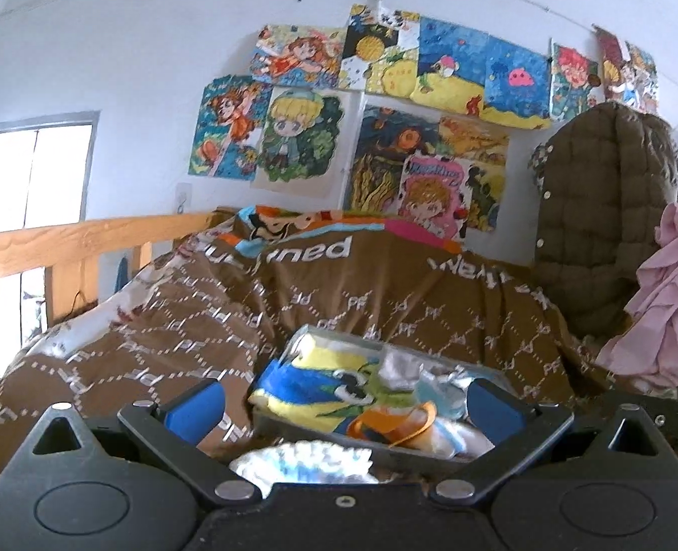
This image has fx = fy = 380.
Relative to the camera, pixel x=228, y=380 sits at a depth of 15.3 in.
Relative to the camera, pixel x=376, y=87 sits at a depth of 45.4 in.
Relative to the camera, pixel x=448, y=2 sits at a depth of 42.9 in.
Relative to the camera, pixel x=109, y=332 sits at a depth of 16.3 in.
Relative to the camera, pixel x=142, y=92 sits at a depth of 46.5 in.
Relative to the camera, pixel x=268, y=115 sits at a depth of 46.6 in.
